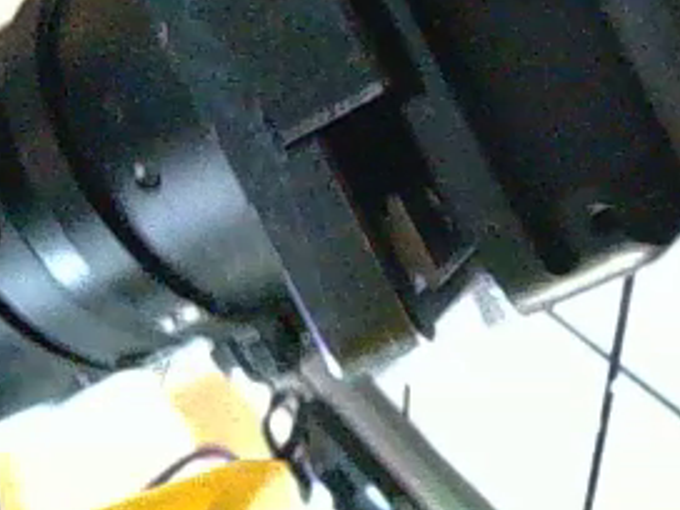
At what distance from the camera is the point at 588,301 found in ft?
0.949

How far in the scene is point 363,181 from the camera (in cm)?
9.5

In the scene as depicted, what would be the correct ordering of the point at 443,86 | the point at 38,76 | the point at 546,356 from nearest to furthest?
the point at 443,86 → the point at 38,76 → the point at 546,356

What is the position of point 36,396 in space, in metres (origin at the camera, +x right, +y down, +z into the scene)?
(-0.043, 0.020, 0.154)

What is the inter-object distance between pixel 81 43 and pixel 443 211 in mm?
60

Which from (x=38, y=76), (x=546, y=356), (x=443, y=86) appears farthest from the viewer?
(x=546, y=356)

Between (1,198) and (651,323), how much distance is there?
7.35 inches

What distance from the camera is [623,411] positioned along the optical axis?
0.952ft

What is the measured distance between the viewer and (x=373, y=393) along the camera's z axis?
0.443 m

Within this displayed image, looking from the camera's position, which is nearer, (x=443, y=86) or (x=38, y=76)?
(x=443, y=86)

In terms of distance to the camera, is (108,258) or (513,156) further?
(108,258)

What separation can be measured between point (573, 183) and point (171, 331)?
0.070 metres

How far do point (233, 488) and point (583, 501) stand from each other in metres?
0.259

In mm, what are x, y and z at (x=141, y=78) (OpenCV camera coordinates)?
(-24, -22, 123)

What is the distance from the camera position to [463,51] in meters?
0.088

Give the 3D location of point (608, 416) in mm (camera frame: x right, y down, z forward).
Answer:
(82, 49, 300)

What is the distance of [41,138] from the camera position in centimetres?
13.0

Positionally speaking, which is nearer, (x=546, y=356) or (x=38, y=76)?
(x=38, y=76)

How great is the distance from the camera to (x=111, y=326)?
5.51 inches

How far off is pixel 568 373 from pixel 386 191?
228 mm

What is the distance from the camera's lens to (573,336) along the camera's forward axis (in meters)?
0.300

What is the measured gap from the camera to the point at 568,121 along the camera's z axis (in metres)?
0.085
